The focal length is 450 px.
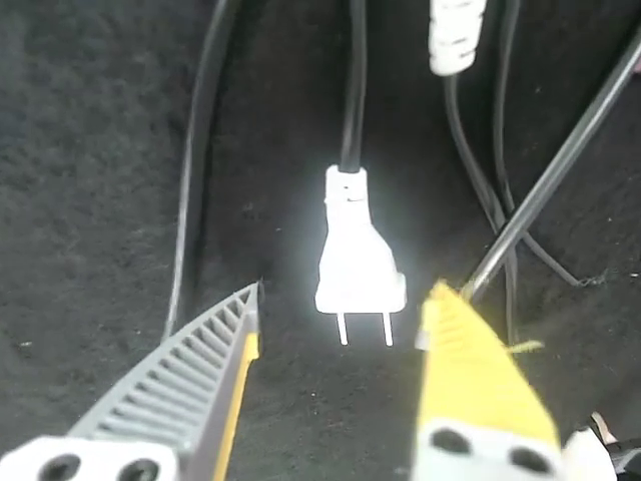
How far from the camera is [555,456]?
0.236 ft

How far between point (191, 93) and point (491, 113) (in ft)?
0.221

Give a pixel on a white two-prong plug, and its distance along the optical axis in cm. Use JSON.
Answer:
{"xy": [359, 263], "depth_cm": 11.5}

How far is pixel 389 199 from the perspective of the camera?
0.114m

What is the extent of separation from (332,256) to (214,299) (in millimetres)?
35

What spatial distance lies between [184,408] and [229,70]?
6.4 centimetres

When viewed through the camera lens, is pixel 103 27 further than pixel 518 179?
No

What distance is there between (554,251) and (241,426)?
0.118 metres

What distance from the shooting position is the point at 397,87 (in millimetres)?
98

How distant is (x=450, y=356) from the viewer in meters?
0.099

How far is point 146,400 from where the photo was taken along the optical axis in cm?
8.5

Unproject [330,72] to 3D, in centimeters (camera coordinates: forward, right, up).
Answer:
(9.3, 0.4, 3.3)

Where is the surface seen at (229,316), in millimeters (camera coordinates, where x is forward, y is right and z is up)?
(111, -19, -20)

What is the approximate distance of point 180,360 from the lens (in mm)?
97

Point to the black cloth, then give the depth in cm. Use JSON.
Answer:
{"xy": [100, 150], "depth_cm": 9.4}

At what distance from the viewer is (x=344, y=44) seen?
3.59 inches

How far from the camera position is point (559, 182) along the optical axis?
113 millimetres

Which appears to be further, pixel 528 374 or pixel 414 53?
pixel 528 374

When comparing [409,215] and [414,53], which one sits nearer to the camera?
[414,53]
